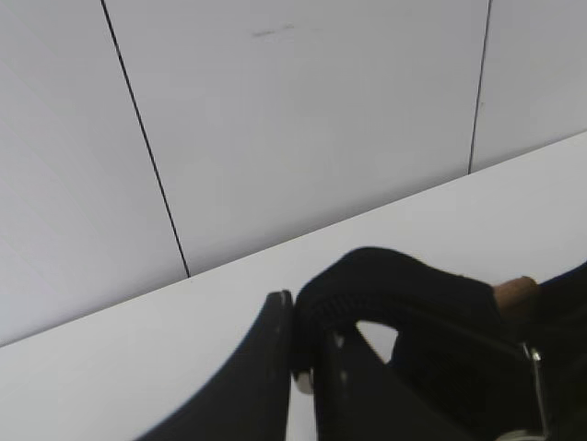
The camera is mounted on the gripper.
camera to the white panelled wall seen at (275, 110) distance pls about 47.1 cm
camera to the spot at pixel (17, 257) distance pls about 44.6 cm
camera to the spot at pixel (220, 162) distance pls about 47.9 cm
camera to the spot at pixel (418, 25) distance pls about 48.2 cm
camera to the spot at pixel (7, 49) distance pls about 35.3 cm
